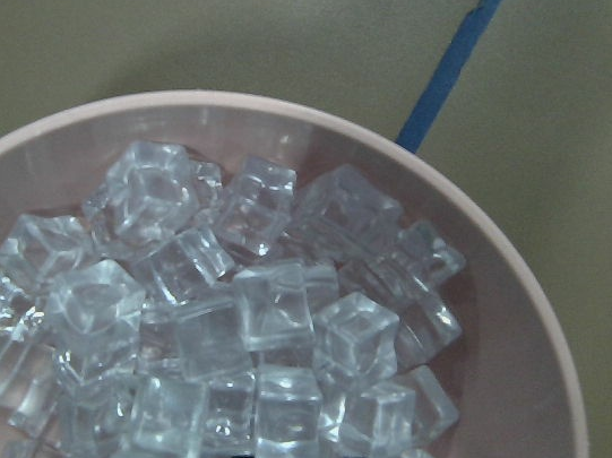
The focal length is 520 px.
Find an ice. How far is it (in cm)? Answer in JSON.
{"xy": [289, 394], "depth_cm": 16.8}
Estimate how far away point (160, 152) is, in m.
0.16
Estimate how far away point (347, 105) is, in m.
0.22
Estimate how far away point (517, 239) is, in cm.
22.6
